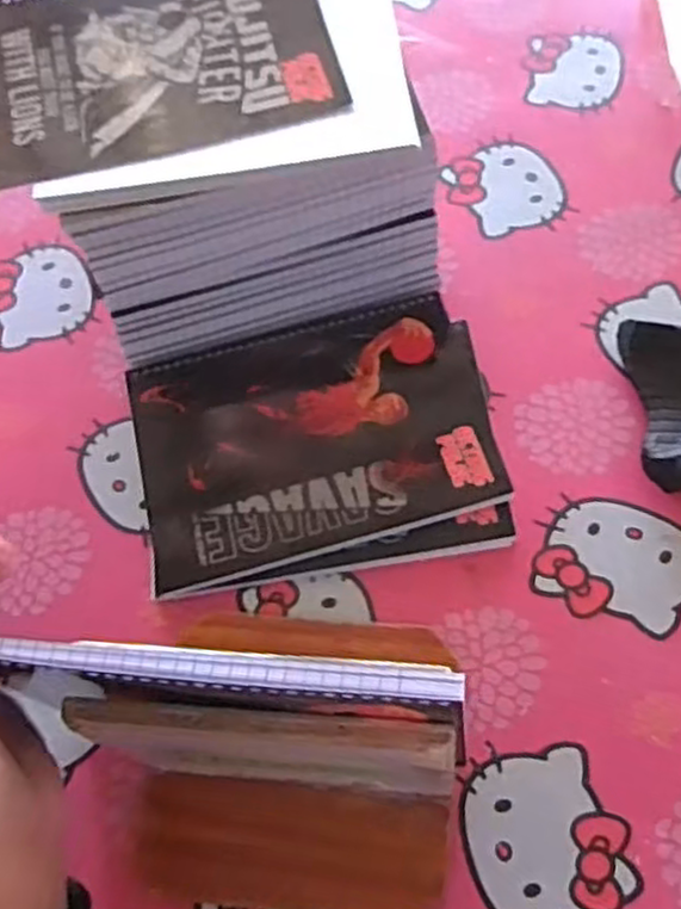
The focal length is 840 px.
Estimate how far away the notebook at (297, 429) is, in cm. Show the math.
Edge pixels: (143, 495), (488, 404)
Actual span ≈ 20.8 cm
Span in the image = √((488 − 143)² + (495 − 404)²) = 357 px
Depth = focal length × actual span / span in the image = 840 × 20.8 / 357 = 48.9 cm
